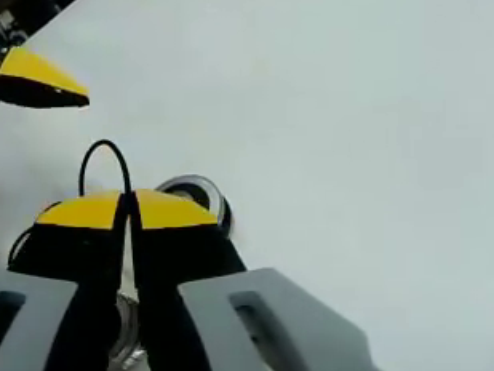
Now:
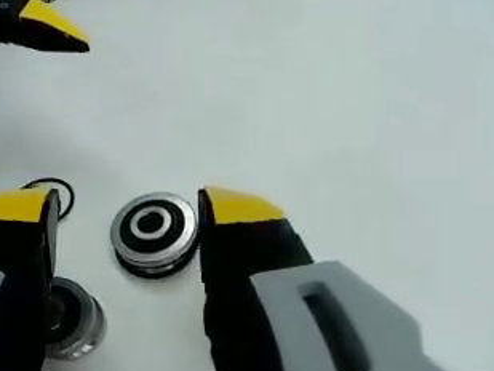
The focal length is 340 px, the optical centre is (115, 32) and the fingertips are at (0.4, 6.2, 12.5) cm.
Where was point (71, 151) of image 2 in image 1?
[93, 160]
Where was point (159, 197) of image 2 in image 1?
[183, 180]
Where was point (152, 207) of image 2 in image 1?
[175, 191]
